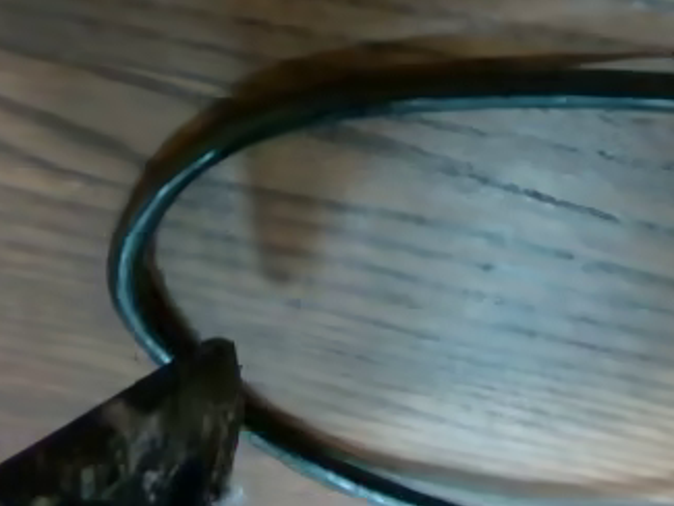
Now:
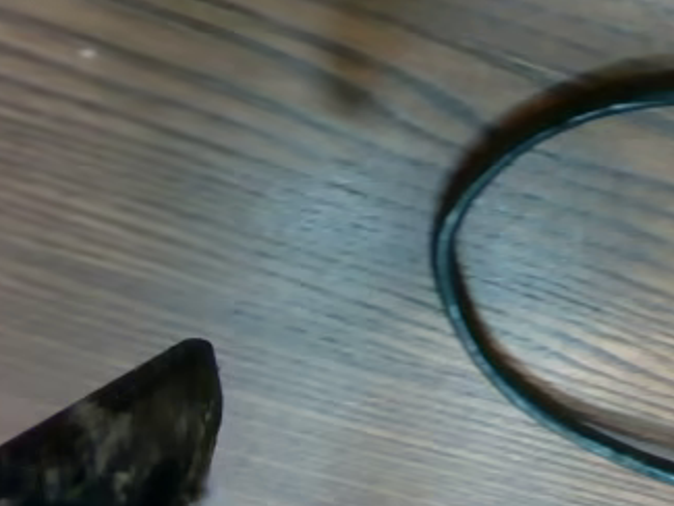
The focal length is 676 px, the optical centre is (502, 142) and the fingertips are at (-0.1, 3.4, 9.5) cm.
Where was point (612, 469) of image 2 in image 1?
out of view
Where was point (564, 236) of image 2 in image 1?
[285, 280]
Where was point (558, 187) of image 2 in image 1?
[256, 224]
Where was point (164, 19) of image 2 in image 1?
out of view
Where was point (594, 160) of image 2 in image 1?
[290, 189]
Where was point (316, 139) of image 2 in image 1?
out of view
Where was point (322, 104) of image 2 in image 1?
out of view
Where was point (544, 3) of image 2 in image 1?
out of view
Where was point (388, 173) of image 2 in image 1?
[39, 218]
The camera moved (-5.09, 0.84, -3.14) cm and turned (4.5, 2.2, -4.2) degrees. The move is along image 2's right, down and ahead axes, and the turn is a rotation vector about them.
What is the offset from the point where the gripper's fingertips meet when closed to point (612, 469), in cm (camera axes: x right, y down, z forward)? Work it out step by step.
Match in image 1: out of view, so can't triangulate
Estimated depth ≈ 16.6 cm
Right of the camera = (x - centre x) × depth / focal length = (612 - 502) × 16.6 / 676 = 2.7 cm
Down from the camera = (y - centre y) × depth / focal length = (469 - 142) × 16.6 / 676 = 8.0 cm
From the fingertips = (right, down, depth) - fingertips = (2.7, 8.0, 16.6) - (-0.1, 3.4, 9.5) = (2.8, 4.6, 7.1) cm
Between the fingers? no
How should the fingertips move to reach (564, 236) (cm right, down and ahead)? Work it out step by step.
Match in image 1: (285, 280)
Lens distortion: small
Without the rotation = (285, 280) rotated by (-4.5, -2.2, 4.2) degrees = (240, 321)
Disparity in x = 240 - 564 = -324 px
Pixels from centre = 240 - 502 = -262 px
Depth = (focal length × move right - pixels from centre × move ahead) / disparity = (676 × (-5.09) - (-262) × (-3.14)) / (-324) = (-3440.84 - 822.68) / (-324) = -4263.52 / (-324) = 13.2 cm
Right of the camera = (x - centre x) × depth / focal length = (564 - 502) × 13.2 / 676 = 1.2 cm
Down from the camera = (y - centre y) × depth / focal length = (236 - 142) × 13.2 / 676 = 1.8 cm
From the fingertips = (right, down, depth) - fingertips = (1.2, 1.8, 13.2) - (-0.1, 3.4, 9.5) = (1.3, -1.6, 3.7) cm
Between the fingers? no
